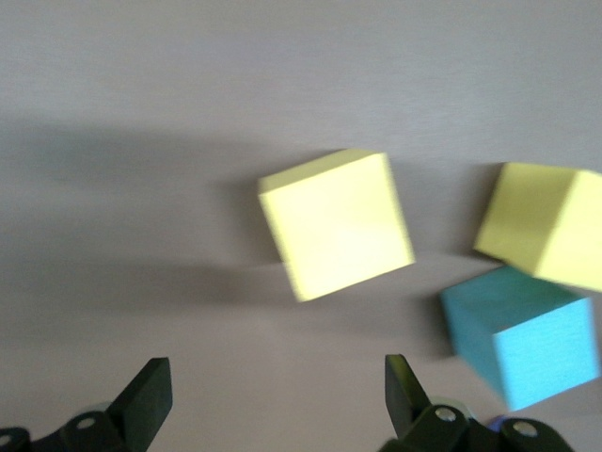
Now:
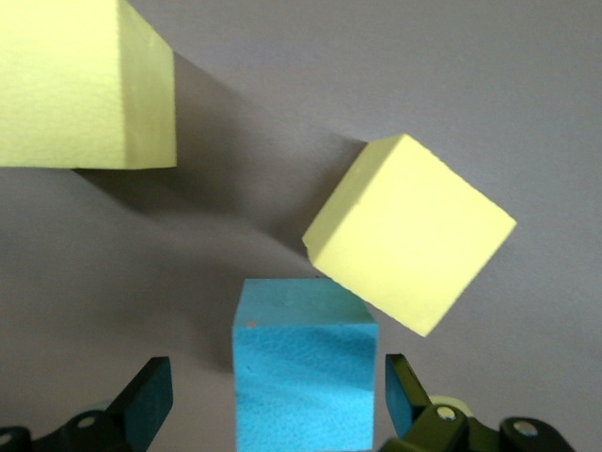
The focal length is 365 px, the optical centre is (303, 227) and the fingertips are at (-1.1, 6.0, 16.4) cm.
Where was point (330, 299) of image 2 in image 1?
[524, 288]
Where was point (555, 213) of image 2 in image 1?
out of view
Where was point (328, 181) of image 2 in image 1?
[479, 197]
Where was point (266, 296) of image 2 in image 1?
[476, 299]
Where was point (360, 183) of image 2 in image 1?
[543, 206]
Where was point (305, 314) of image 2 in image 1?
[525, 306]
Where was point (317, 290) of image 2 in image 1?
[504, 282]
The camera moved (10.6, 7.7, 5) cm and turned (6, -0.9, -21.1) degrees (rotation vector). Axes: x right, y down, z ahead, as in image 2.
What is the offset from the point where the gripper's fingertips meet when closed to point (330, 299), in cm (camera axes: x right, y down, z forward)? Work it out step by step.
In image 1: (524, 288)
Lens distortion: small
With the camera's turn undone = (524, 288) rotated by (-6, 0.9, 21.1) degrees = (494, 409)
Parallax in x = 494 - 330 = 164 px
Pixels from centre = 494 - 303 = 191 px
Depth = (focal length * move right - pixels from centre * move ahead) / parallax = (365 * 10.6 - 191 * 5) / 164 = (3869 - 955) / 164 = 2914 / 164 = 17.8 cm
Right of the camera = (x - centre x) * depth / focal length = (330 - 303) * 17.8 / 365 = 1.3 cm
Down from the camera = (y - centre y) * depth / focal length = (299 - 227) * 17.8 / 365 = 3.5 cm
From the fingertips = (right, down, depth) - fingertips = (1.3, 3.5, 17.8) - (-1.1, 6.0, 16.4) = (2.4, -2.5, 1.4) cm
Between the fingers? no
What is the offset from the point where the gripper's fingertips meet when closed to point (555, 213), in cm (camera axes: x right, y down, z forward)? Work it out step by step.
In image 1: out of view, so can't triangulate
Depth ≈ 20.4 cm
Right of the camera ≈ 14.3 cm
Down from the camera ≈ -0.8 cm
From the fingertips = (right, down, depth) - fingertips = (14.3, -0.8, 20.4) - (-1.1, 6.0, 16.4) = (15.4, -6.8, 4.0) cm
Between the fingers? no
